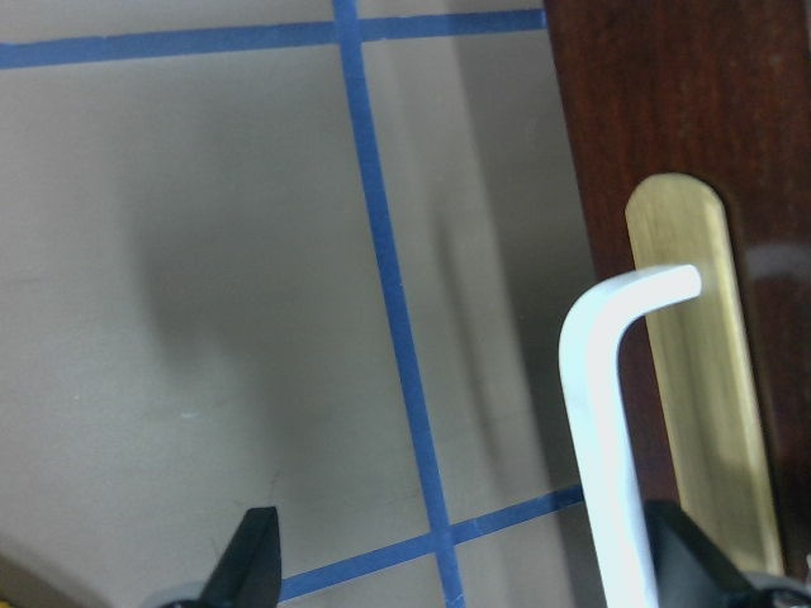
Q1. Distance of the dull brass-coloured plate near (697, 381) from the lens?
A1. approximately 14.8 centimetres

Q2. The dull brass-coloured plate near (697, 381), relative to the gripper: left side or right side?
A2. right

